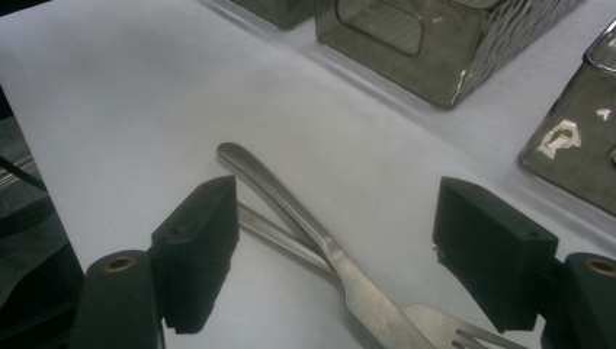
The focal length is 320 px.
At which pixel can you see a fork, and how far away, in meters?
(320, 243), 0.174 meters

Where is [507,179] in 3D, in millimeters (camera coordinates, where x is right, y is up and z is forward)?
(127, -3, 198)

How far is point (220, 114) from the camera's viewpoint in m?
0.254

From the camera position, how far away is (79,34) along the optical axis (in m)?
0.344

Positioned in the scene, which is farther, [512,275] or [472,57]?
[472,57]

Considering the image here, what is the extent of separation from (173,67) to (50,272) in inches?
7.81

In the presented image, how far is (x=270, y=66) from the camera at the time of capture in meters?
0.287

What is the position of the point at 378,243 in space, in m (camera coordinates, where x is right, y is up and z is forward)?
(0.041, -0.039, 0.179)

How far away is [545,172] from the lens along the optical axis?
0.188 m

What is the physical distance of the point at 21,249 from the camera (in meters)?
0.260

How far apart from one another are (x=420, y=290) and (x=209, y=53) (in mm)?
275

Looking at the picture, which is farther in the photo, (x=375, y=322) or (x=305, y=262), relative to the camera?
(x=305, y=262)

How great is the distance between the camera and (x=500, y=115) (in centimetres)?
23.1

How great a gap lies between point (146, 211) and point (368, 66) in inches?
8.08

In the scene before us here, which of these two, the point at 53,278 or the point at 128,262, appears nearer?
the point at 128,262

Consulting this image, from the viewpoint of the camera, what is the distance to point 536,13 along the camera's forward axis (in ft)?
0.771

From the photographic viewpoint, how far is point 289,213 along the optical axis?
0.628ft

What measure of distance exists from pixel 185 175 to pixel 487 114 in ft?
0.733
